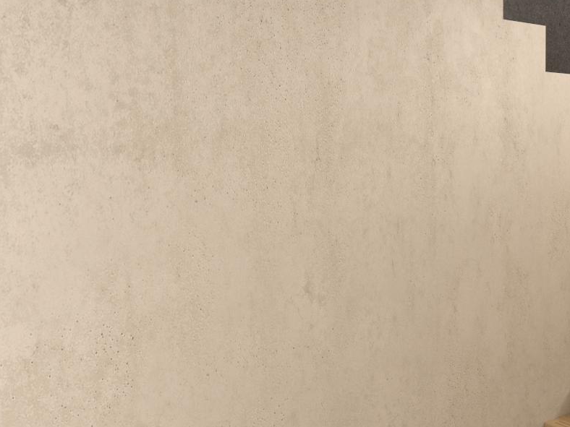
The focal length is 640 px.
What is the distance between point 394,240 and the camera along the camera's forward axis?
2.15 m

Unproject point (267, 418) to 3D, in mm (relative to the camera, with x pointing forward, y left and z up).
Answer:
(1934, 53, -617)

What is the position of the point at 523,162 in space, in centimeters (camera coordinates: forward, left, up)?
(247, -93, 20)

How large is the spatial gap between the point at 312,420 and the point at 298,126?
92 centimetres

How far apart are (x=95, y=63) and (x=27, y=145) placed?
0.26 metres

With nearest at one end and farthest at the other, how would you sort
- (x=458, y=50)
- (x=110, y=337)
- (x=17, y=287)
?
1. (x=17, y=287)
2. (x=110, y=337)
3. (x=458, y=50)

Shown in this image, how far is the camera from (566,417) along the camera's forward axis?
2.65 meters

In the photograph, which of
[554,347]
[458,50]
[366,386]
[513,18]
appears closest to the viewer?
[366,386]

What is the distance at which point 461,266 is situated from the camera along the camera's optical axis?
2.32m

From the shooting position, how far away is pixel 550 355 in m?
2.62

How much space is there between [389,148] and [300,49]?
1.49 ft

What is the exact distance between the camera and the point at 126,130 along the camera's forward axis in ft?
5.50

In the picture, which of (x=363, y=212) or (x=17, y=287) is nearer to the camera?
(x=17, y=287)

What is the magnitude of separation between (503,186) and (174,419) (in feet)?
4.81

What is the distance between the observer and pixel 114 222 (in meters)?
1.67

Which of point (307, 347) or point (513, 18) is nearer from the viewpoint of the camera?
point (307, 347)

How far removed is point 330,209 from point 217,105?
1.60ft

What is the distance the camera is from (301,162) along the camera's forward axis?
1950 mm

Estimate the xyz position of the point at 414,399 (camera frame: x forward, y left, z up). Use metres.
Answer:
(2.24, -0.45, -0.65)

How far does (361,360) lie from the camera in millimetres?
2108

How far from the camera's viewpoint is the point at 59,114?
5.22ft

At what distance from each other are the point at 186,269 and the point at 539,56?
165cm

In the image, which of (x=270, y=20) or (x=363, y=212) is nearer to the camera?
(x=270, y=20)
